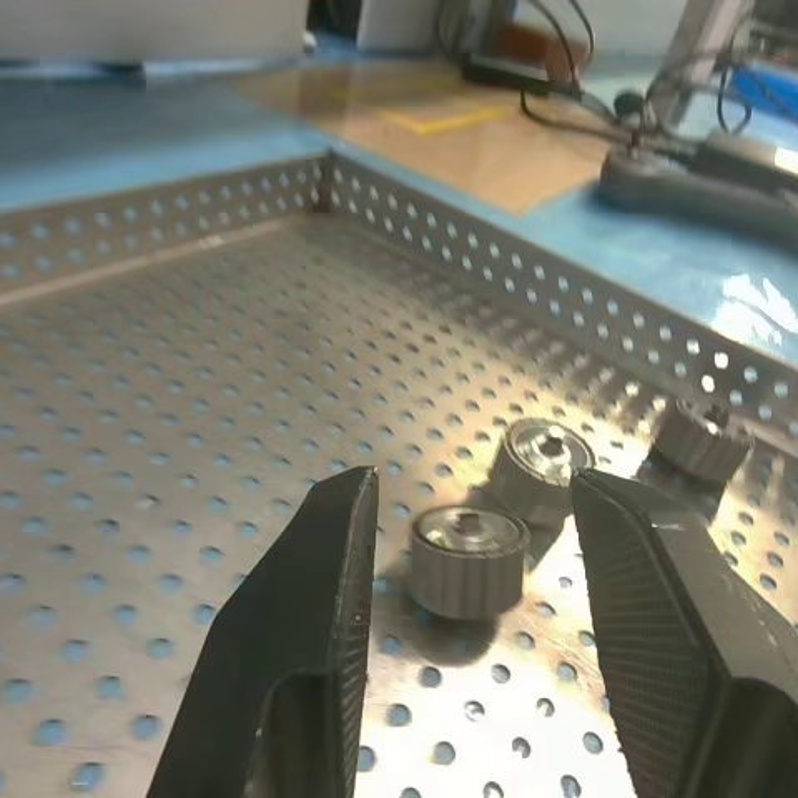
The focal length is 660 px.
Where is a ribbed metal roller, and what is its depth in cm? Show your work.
Location: (702, 441)
Opposite edges: (664, 415), (739, 465)
Size in the image = sqrt((739 - 664)^2 + (465 - 415)^2) = 90 px
Real size: about 3.7 cm
Depth = focal length * real size / size in the image = 660 * 3.7 / 90 = 27.1 cm
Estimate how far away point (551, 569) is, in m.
0.224
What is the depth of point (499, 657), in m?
0.193
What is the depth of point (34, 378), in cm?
25.1
